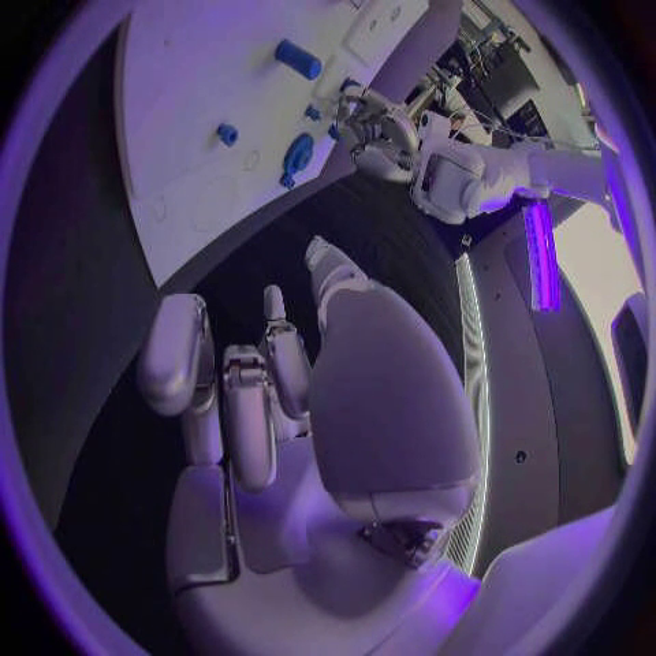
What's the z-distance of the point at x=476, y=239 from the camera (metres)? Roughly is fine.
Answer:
2.22 metres
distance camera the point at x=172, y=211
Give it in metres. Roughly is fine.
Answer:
0.12 metres
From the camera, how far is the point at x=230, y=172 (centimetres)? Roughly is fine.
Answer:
16 centimetres
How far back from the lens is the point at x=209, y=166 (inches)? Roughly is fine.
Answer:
5 inches
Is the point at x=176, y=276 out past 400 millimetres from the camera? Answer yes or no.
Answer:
no
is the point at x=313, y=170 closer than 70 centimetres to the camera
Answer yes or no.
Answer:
yes
